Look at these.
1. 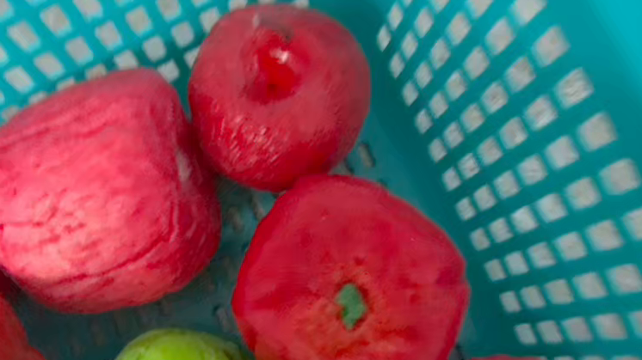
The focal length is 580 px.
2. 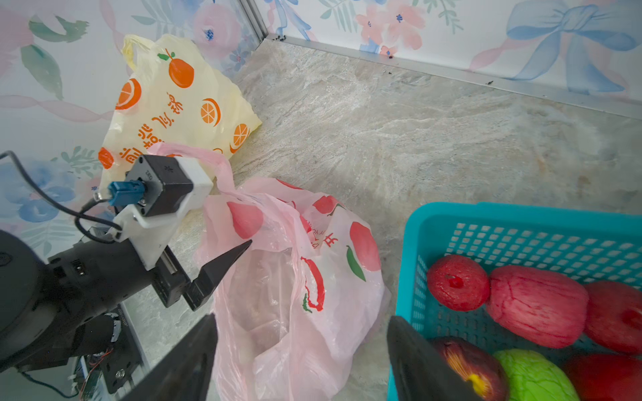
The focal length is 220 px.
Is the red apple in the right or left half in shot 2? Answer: right
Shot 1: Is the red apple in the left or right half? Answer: left
